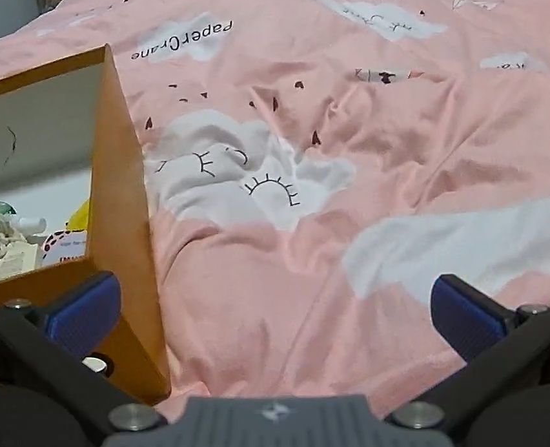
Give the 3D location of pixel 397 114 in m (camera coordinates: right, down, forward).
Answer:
(0.115, -0.101, 0.439)

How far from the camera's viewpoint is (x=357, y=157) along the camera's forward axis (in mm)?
445

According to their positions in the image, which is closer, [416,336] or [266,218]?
[416,336]

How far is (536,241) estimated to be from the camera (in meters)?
0.26

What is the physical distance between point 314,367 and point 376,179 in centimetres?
21.7

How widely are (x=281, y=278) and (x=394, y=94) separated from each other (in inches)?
9.49

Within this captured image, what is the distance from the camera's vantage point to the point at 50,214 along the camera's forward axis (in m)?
0.40

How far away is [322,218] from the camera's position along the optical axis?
38.2cm

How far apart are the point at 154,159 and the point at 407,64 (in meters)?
0.37

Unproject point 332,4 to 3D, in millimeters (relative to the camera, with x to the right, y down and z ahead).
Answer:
(101, -376, 776)

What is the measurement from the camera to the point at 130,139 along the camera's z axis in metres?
0.39

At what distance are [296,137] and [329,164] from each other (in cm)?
5.6

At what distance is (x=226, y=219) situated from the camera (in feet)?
1.24

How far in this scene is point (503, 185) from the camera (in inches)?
12.82

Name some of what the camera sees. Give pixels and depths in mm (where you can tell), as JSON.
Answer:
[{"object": "box", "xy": [124, 205]}, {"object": "pink bedspread", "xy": [446, 146], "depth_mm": 401}]

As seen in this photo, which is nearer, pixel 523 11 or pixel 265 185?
pixel 265 185

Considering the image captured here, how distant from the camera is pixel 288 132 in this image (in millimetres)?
486
